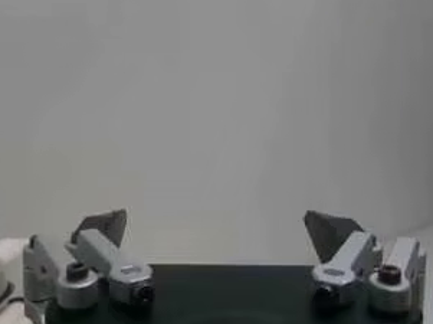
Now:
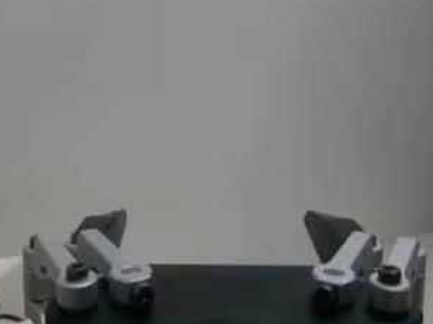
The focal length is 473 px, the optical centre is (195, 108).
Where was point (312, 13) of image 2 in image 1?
out of view
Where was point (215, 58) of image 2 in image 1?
[233, 42]
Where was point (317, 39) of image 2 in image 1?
[338, 23]
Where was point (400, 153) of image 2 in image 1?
[424, 140]
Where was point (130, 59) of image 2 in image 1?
[147, 44]
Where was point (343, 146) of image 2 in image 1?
[364, 132]
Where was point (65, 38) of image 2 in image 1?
[82, 22]
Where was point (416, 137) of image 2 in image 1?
out of view
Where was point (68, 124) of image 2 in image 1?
[84, 109]
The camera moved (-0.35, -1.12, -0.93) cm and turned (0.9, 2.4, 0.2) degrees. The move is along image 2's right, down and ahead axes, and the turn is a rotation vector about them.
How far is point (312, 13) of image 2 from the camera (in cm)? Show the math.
Same point in image 1: out of view, so can't triangulate
Depth by eye: about 73.5 cm
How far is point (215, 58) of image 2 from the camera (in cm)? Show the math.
Same point in image 1: (233, 42)
Lens distortion: small
Corrected for the turn = (233, 42) rotated by (-0.9, -2.4, -0.2) degrees = (213, 50)
Shift in y = 50 - 58 = -8 px, too small to triangulate
Depth by eye: about 70.2 cm
